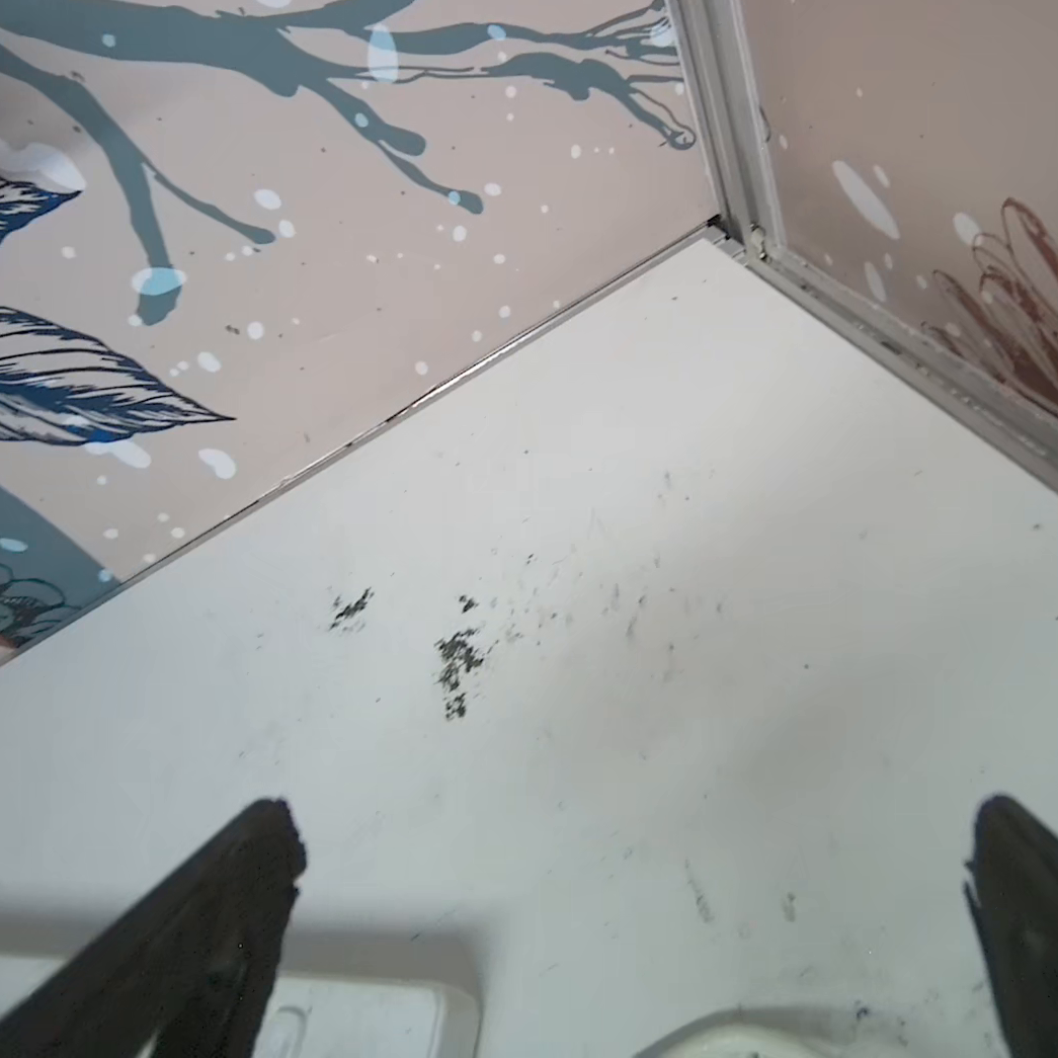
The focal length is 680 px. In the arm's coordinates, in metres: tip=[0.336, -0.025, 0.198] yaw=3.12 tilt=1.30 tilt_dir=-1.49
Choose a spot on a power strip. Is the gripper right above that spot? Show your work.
Power strip: pixel (358, 1000)
Spot straight below the gripper: (825, 1040)
Error right in the image ≈ -0.151 m
Error up in the image ≈ 0.013 m
Image right, in the arm's axes = (cos(yaw), sin(yaw)) = (cos(3.12), sin(3.12)) = (-1.000, 0.022)
Image up, in the arm's axes = (-sin(yaw), cos(yaw)) = (-0.022, -1.000)
Move = error right × image right + error up × image up = -0.151 × (-1.000, 0.022) + 0.013 × (-0.022, -1.000) = (0.151, -0.016) m
Target = tip + move = (0.336, -0.025) + (0.151, -0.016) = (0.487, -0.041) m
Distance to move = √(0.151² + (-0.016)²) = 0.152 m
Lined up (within 0.02 m)? 0.152 ≥ 0.02, so no
